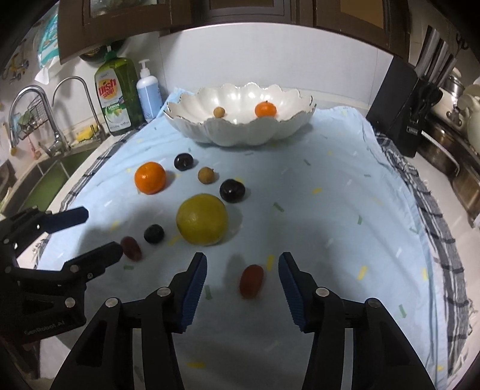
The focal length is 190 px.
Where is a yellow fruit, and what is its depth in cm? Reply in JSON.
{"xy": [202, 218], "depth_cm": 14.9}
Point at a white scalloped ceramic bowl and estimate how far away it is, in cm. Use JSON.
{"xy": [197, 124], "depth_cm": 23.3}
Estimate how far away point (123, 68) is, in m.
0.288
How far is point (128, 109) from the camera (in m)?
0.365
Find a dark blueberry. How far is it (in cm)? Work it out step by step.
Location: (232, 190)
Edges: (220, 186), (243, 196)
Size in the image = sqrt((243 - 220)^2 + (196 - 186)^2) = 25 px
True size: about 2.8 cm
Depth = focal length * true size / size in the image = 190 * 2.8 / 25 = 21.3 cm
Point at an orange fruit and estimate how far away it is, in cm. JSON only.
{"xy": [150, 176], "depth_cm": 21.2}
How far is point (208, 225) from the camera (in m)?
0.150
